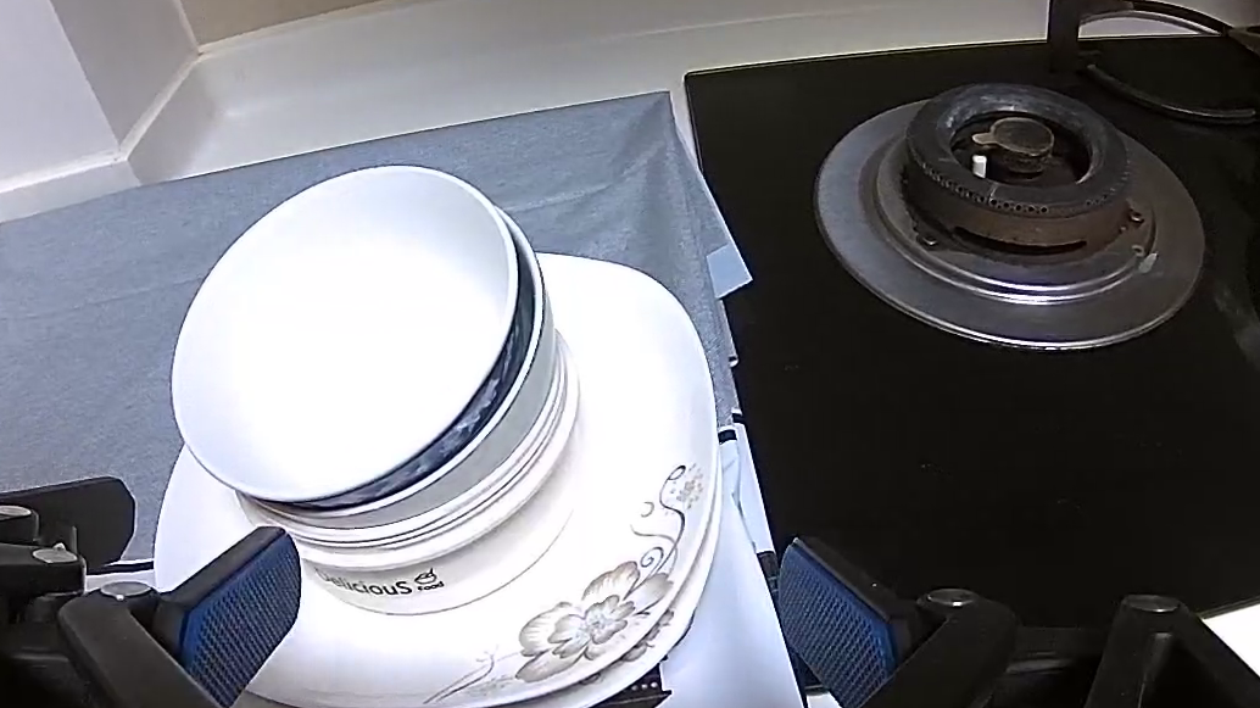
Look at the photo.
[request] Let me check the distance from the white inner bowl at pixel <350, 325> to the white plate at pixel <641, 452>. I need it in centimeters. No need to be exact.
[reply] roughly 11 cm
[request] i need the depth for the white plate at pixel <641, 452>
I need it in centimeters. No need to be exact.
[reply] The white plate at pixel <641, 452> sits about 31 cm away.
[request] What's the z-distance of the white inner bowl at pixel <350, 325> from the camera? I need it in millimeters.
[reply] Roughly 284 mm.
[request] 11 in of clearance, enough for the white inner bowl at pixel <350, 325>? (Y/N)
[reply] Y
